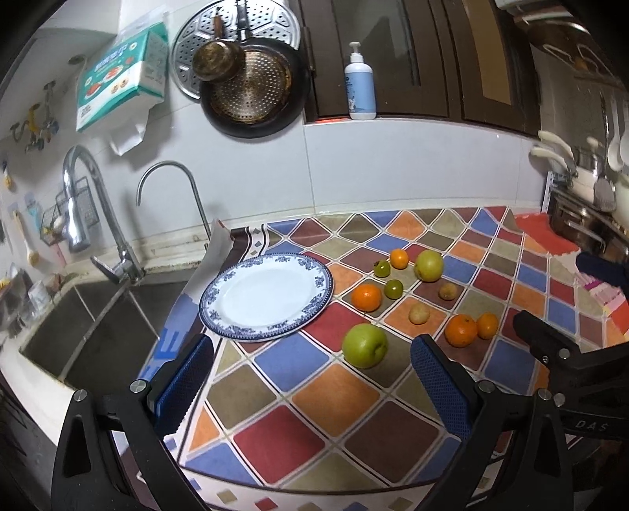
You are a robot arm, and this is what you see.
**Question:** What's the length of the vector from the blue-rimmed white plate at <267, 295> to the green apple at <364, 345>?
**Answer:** ~0.198 m

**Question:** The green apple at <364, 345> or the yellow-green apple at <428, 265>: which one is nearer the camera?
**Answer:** the green apple

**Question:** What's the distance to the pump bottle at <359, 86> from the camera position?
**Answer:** ~0.389 m

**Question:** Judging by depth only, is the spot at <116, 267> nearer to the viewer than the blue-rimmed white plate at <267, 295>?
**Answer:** no

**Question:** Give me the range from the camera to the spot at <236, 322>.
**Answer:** ~0.330 m

